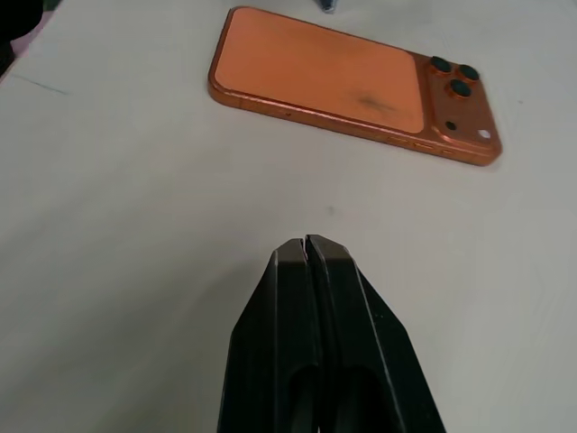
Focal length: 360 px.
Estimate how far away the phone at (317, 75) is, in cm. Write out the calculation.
Real span ≈ 16.8 cm
Endpoints: (216, 50), (493, 120)
Span in pixels = √((493 - 216)² + (120 - 50)²) = 286 px
Depth = focal length · real span / span in pixels = 360 · 16.8 / 286 = 21.1 cm
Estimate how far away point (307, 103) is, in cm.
18.5
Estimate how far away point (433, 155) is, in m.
0.204
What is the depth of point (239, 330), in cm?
6.3
